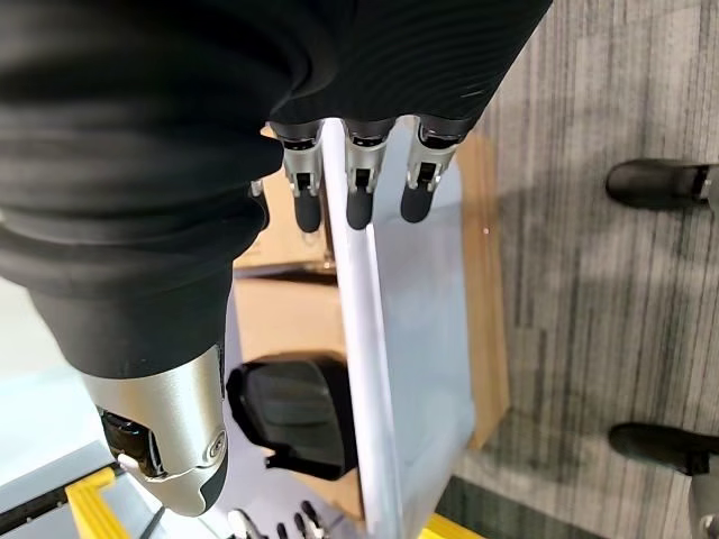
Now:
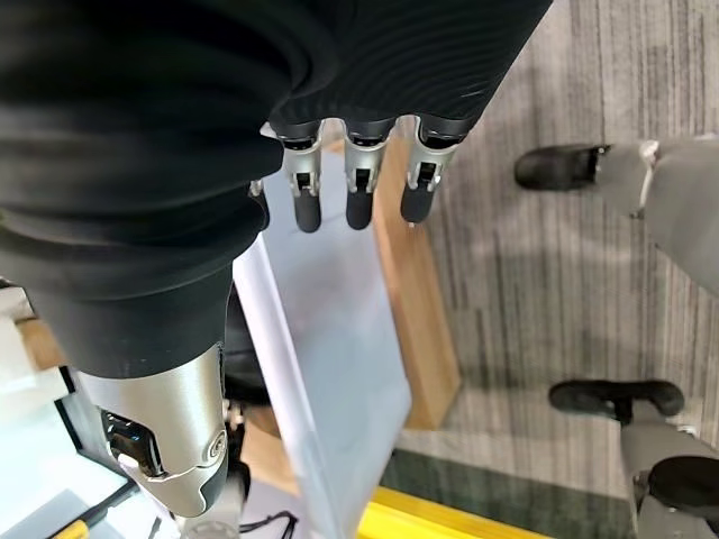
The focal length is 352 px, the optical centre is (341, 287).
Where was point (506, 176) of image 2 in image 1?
[599, 189]
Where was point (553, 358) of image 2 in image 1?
[621, 395]
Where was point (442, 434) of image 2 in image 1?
[477, 455]
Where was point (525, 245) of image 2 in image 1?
[609, 266]
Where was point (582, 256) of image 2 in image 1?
[675, 288]
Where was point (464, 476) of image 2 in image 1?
[495, 506]
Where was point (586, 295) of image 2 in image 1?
[674, 332]
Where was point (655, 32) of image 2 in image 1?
out of view
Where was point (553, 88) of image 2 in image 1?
[668, 101]
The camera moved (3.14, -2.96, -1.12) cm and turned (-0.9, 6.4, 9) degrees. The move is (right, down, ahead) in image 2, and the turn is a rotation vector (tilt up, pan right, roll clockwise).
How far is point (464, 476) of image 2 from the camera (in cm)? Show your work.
Match in image 1: (495, 506)
Lens distortion: small
With the camera's turn undone = (495, 506) rotated by (0.9, -6.4, -9) degrees = (479, 466)
Shift in x = 479 - 464 = 15 px
Pixels from centre = 479 - 341 = 138 px
Depth = (focal length * move right - pixels from centre * move ahead) / shift = (352 * 3.14 - 138 * (-1.12)) / 15 = (1105.28 - (-154.56)) / 15 = 1259.84 / 15 = 84.0 cm
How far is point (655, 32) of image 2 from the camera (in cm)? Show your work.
Match in image 1: out of view, so can't triangulate
Depth ≈ 46.9 cm
